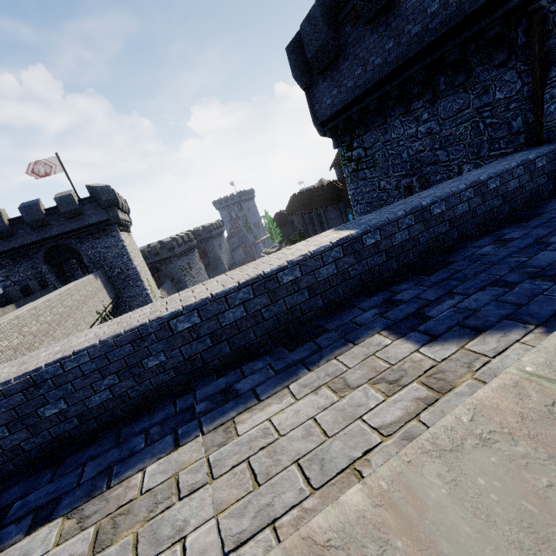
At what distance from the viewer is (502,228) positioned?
5.20 meters

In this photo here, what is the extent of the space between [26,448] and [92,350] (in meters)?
1.24

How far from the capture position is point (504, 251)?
4.29m

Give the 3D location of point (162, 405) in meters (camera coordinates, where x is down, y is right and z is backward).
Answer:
(1.55, -1.40, -3.38)

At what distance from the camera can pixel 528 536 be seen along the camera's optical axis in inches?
23.4

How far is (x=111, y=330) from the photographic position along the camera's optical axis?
11.4ft

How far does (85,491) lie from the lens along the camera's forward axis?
2.54 metres

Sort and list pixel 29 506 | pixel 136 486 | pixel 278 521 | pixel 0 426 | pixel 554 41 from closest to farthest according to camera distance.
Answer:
pixel 278 521, pixel 136 486, pixel 29 506, pixel 0 426, pixel 554 41

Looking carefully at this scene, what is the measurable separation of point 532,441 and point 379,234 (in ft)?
13.0

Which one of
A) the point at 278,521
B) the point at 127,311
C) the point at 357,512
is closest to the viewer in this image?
the point at 357,512

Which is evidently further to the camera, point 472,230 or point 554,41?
point 554,41

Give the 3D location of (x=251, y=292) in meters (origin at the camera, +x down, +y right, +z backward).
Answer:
(0.19, -0.36, -3.78)

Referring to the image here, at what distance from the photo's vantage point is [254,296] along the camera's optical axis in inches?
150

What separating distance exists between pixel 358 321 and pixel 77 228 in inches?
1073

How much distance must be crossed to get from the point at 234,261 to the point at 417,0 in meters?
74.0

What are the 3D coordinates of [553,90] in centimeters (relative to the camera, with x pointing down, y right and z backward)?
(-405, 597, -602)

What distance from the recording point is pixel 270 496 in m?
1.93

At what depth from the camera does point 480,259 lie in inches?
169

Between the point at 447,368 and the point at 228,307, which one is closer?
the point at 447,368

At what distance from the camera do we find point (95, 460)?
2.88m

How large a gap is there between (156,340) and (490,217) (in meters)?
6.25

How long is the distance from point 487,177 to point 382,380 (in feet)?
15.8
